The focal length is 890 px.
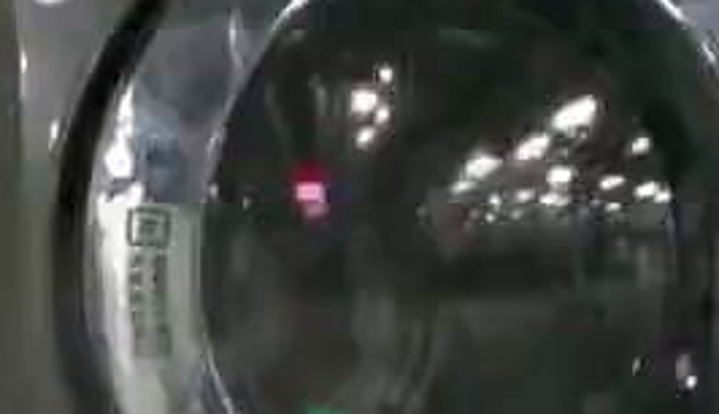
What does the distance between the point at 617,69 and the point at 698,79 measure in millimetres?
50

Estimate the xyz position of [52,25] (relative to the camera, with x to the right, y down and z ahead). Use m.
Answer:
(-0.195, -0.116, 0.557)

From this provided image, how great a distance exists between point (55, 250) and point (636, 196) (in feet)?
1.33

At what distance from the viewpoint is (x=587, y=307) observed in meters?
0.67

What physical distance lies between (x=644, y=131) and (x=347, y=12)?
8.69 inches

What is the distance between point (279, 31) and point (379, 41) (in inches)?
3.16

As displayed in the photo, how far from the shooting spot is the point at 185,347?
1.820 ft

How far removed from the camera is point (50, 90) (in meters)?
0.55

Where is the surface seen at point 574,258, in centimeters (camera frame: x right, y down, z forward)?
(14.7, 3.9, 67.6)

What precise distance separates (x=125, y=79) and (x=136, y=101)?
1.5cm

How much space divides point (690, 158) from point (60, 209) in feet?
1.39

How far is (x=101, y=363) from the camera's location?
540 millimetres

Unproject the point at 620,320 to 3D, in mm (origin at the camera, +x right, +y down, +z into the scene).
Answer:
(178, 82, 671)

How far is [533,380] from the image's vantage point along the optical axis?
26.09 inches

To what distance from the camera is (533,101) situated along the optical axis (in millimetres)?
671

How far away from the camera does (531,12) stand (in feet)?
2.14

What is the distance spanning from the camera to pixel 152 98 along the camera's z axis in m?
0.56

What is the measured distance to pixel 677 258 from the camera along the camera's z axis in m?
0.67
